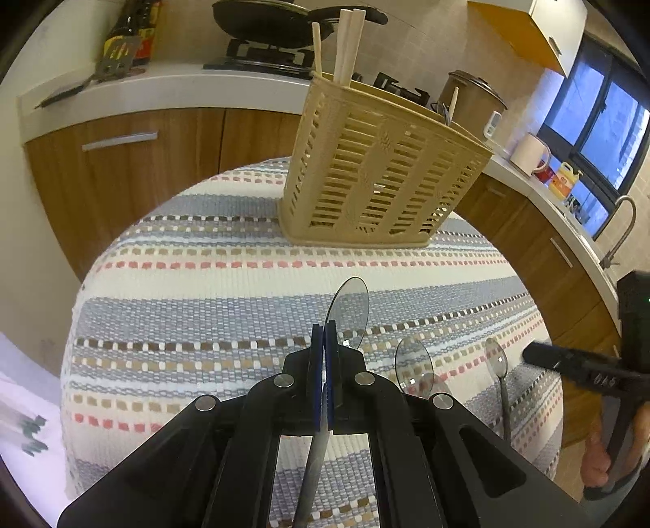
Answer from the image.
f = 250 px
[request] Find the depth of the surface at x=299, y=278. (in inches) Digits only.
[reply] 8.2
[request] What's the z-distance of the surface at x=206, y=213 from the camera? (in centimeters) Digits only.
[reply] 22.1
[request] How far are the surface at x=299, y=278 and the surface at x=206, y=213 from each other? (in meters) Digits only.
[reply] 0.114
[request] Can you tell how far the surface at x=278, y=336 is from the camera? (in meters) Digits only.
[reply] 0.170
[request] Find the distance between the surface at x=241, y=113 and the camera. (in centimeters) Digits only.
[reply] 30.2
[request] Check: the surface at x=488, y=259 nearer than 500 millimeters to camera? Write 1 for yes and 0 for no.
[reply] 1
